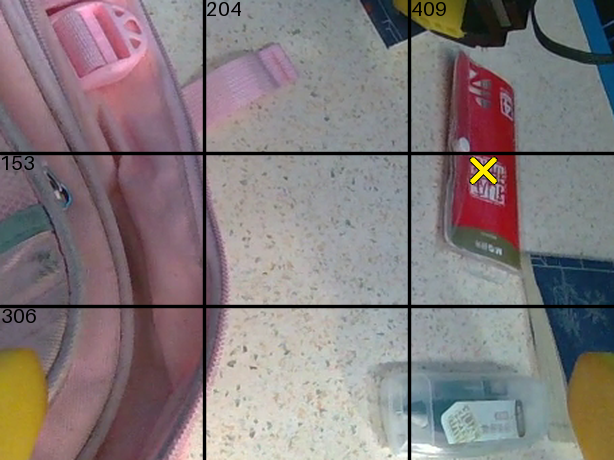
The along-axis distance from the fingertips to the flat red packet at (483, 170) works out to 29.0 centimeters.
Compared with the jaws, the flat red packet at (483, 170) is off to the right.
